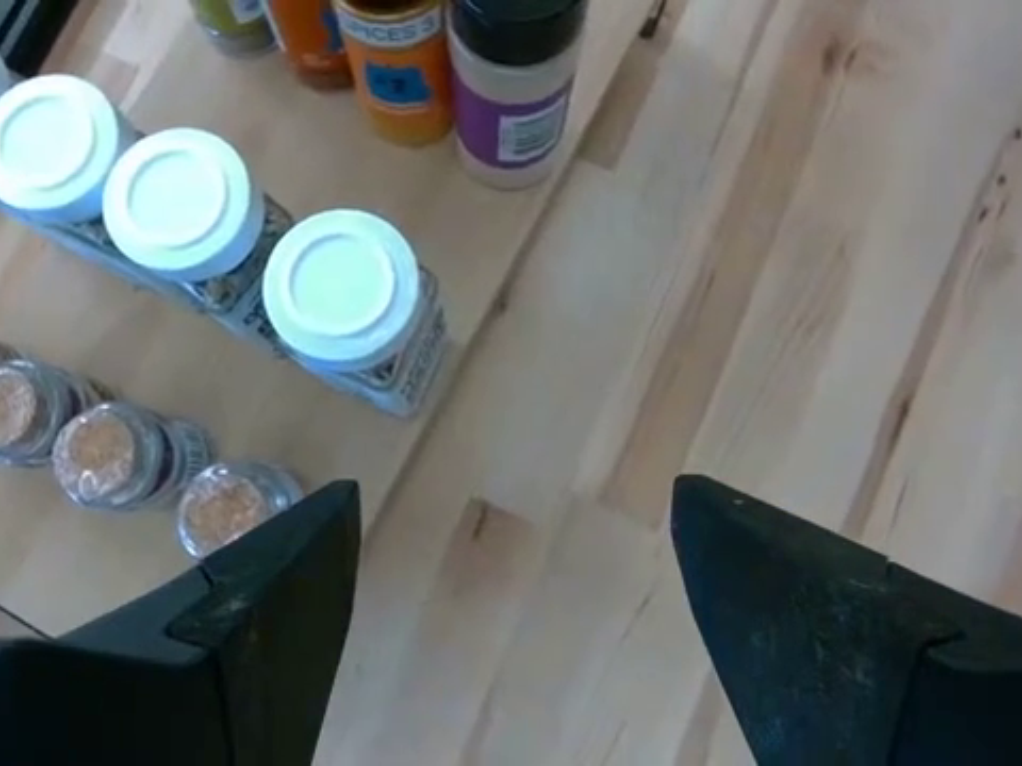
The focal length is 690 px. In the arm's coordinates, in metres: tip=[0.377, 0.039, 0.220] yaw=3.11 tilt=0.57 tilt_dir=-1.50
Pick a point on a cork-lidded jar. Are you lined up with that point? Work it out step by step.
Cork-lidded jar: pixel (24, 396)
Where the gripper would land: (501, 529)
Error right in the image ≈ -0.171 m
Error up in the image ≈ 0.046 m
Image right, in the arm's axes = (cos(yaw), sin(yaw)) = (cos(3.11), sin(3.11)) = (-1.000, 0.032)
Image up, in the arm's axes = (-sin(yaw), cos(yaw)) = (-0.032, -1.000)
Move = error right * image right + error up * image up = -0.171 * (-1.000, 0.032) + 0.046 * (-0.032, -1.000) = (0.170, -0.051) m
New position = tip + move = (0.377, 0.039) + (0.170, -0.051) = (0.547, -0.012) m
Distance to move = sqrt(0.170^2 + (-0.051)^2) = 0.177 m
Lined up (within 0.02 m)? 0.177 >= 0.02, so no
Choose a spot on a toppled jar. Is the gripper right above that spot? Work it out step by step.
Toppled jar: pixel (128, 456)
Where the gripper would land: (501, 529)
Error right in the image ≈ -0.130 m
Error up in the image ≈ 0.024 m
Image right, in the arm's axes = (cos(yaw), sin(yaw)) = (cos(3.11), sin(3.11)) = (-1.000, 0.032)
Image up, in the arm's axes = (-sin(yaw), cos(yaw)) = (-0.032, -1.000)
Move = error right * image right + error up * image up = -0.130 * (-1.000, 0.032) + 0.024 * (-0.032, -1.000) = (0.129, -0.028) m
New position = tip + move = (0.377, 0.039) + (0.129, -0.028) = (0.506, 0.011) m
Distance to move = sqrt(0.129^2 + (-0.028)^2) = 0.132 m
Lined up (within 0.02 m)? 0.132 >= 0.02, so no
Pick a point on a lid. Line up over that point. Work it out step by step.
Lid: pixel (184, 205)
Where the gripper would land: (501, 529)
Error right in the image ≈ -0.093 m
Error up in the image ≈ 0.092 m
Image right, in the arm's axes = (cos(yaw), sin(yaw)) = (cos(3.11), sin(3.11)) = (-1.000, 0.032)
Image up, in the arm's axes = (-sin(yaw), cos(yaw)) = (-0.032, -1.000)
Move = error right * image right + error up * image up = -0.093 * (-1.000, 0.032) + 0.092 * (-0.032, -1.000) = (0.090, -0.095) m
New position = tip + move = (0.377, 0.039) + (0.090, -0.095) = (0.467, -0.056) m
Distance to move = sqrt(0.090^2 + (-0.095)^2) = 0.131 m
Lined up already (within 0.02 m)? 0.131 >= 0.02, so no
